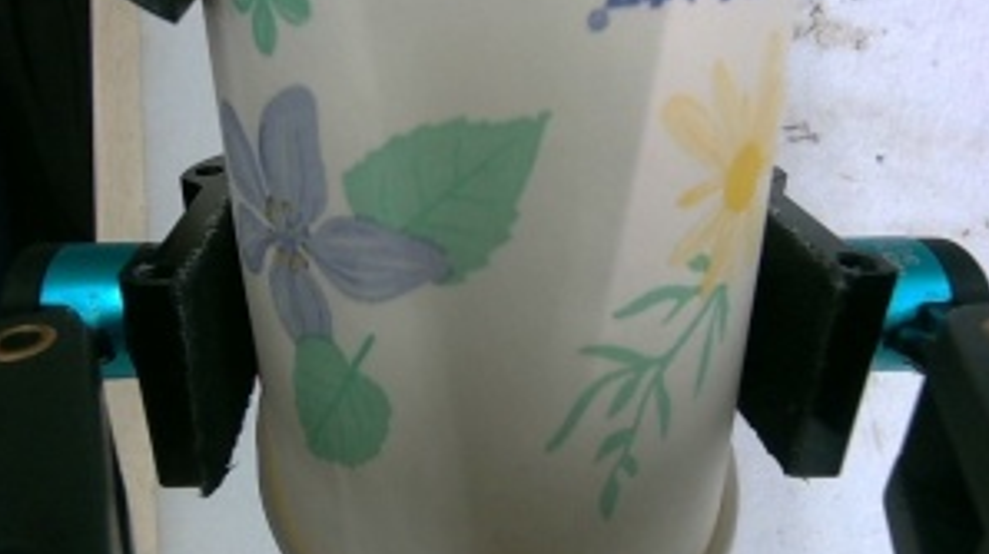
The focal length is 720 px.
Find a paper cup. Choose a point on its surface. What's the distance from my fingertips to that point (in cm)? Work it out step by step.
Where the fingertips would meet: pixel (474, 280), depth ≈ 11.2 cm
Paper cup: pixel (499, 4), depth ≈ 5.7 cm
Ahead = object depth - fingertip depth = 5.7 - 11.2 = -5.5 cm
Right of the fingertips ≈ -0.2 cm
Down from the fingertips ≈ -2.5 cm
Distance = √(ahead² + right² + down²) = √((-5.5)² + (-0.2)² + (-2.5)²) = 6.0 cm
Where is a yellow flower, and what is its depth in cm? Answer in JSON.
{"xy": [725, 131], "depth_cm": 6.7}
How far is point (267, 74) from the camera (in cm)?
6.6
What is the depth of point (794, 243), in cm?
8.5
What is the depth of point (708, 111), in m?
0.07
